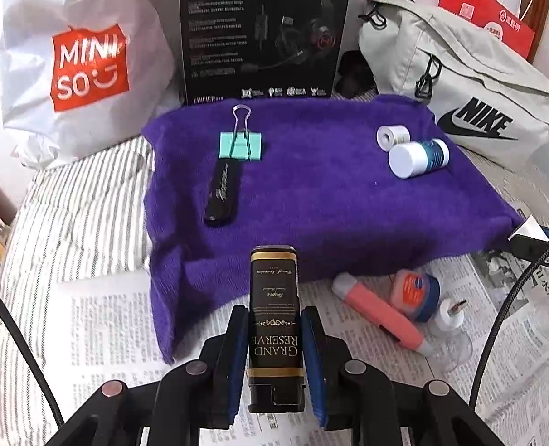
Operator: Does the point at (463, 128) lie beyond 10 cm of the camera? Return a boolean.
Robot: true
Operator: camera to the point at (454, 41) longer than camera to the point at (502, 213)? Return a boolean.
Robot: true
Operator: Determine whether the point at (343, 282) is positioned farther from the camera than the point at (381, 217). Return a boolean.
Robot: false
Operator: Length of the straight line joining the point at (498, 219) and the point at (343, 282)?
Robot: 17.3 cm
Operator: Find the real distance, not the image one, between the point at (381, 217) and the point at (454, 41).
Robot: 29.1 cm
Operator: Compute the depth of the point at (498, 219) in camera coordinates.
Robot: 20.2 cm
